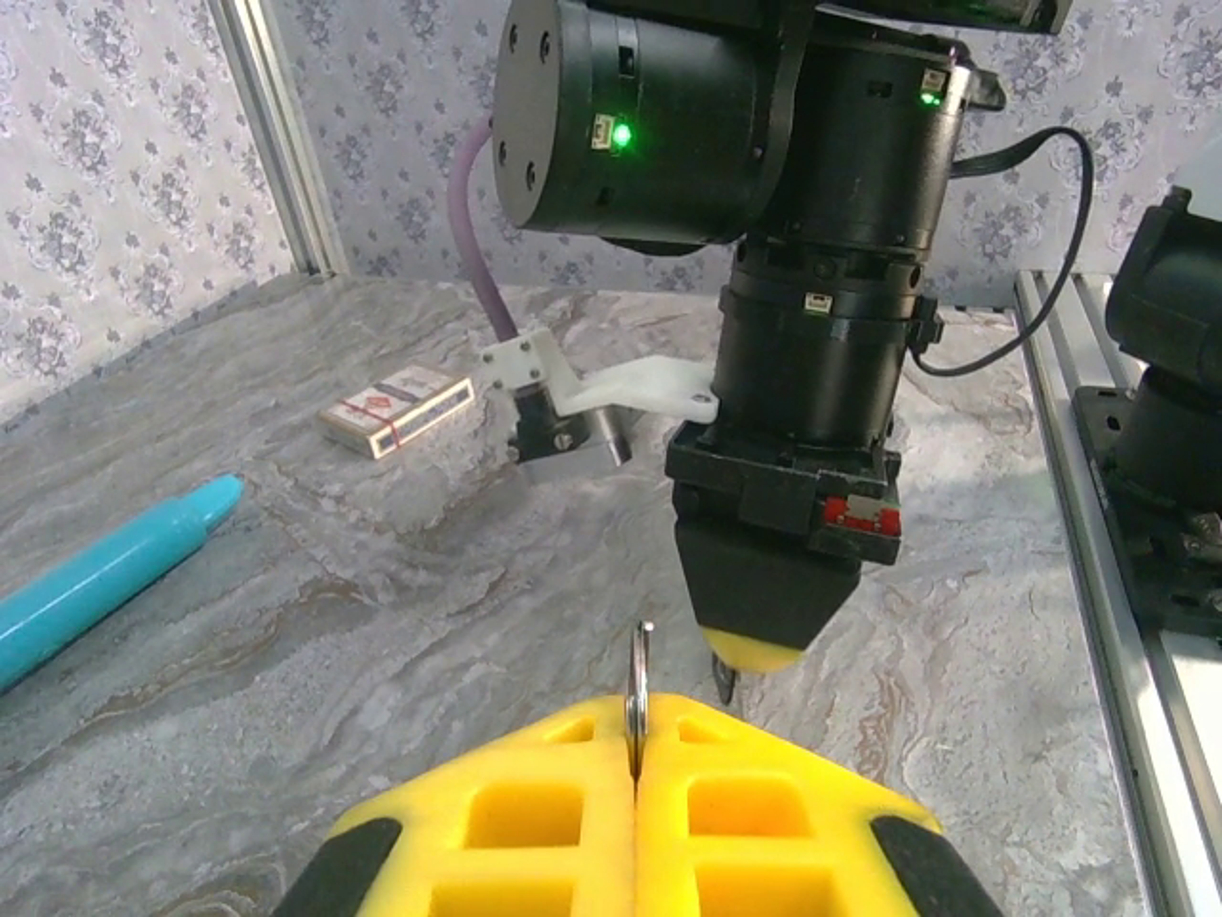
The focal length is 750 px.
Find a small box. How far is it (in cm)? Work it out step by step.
Location: (375, 421)
Edge pixels: (339, 440), (459, 378)
Apparent span = sqrt((459 - 339)^2 + (440 - 378)^2) = 135 px
True span ≈ 9.0 cm
Distance = focal length * true span / apparent span = 750 * 9.0 / 135 = 50.0 cm
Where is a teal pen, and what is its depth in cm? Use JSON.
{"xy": [44, 616], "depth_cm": 34.6}
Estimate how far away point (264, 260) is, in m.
0.804
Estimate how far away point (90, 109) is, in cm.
61.1
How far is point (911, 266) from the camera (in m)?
0.199
